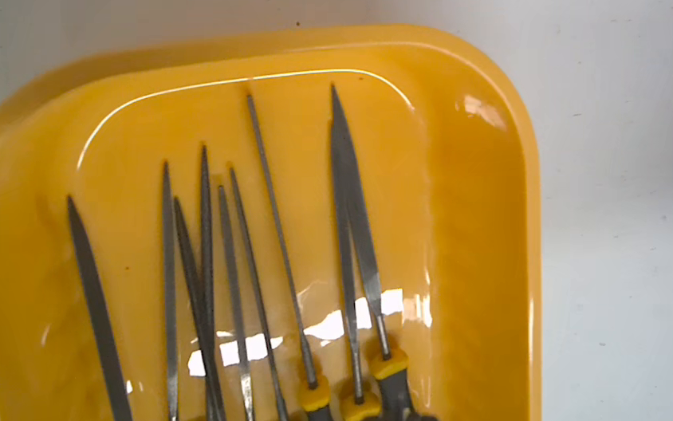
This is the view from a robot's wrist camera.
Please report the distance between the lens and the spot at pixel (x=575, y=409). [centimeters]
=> 30.3
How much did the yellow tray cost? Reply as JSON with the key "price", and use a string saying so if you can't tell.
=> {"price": "can't tell from the photo"}
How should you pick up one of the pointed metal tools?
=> Grip it by its handle and keep the pointed tip away from people.
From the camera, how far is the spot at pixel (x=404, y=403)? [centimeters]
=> 25.3
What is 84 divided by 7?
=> 84 divided by 7 is 12.
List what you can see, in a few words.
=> Metal files, yellow tray, pale surface
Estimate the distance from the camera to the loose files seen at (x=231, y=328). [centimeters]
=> 23.5
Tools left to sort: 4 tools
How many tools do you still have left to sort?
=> There are 4 tools left to sort.
